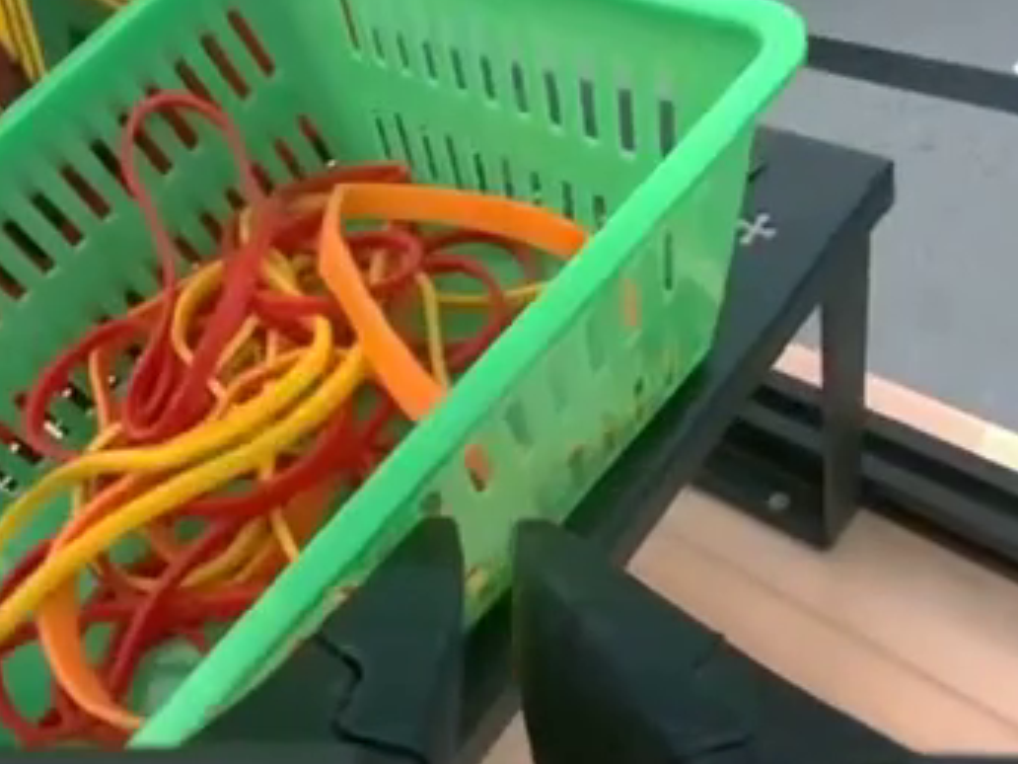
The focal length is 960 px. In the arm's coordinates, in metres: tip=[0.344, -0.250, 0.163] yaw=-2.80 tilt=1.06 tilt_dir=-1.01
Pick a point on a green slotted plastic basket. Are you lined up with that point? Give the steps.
Green slotted plastic basket: at (625, 149)
Going straight down, the gripper lands at: (502, 554)
Gap right in the picture ≈ 0.022 m
Gap up in the picture ≈ 0.063 m
Picture right, in the arm's axes = (cos(yaw), sin(yaw)) = (cos(-2.80), sin(-2.80)) = (-0.942, -0.335)
Picture up, in the arm's axes = (-sin(yaw), cos(yaw)) = (0.335, -0.942)
Move = gap right × picture right + gap up × picture up = 0.022 × (-0.942, -0.335) + 0.063 × (0.335, -0.942) = (0.000, -0.067) m
New position = tip + move = (0.344, -0.250) + (0.000, -0.067) = (0.344, -0.317) m
Distance to move = √(0.000² + (-0.067)²) = 0.067 m
Lined up (within 0.02 m)? 0.067 ≥ 0.02, so no
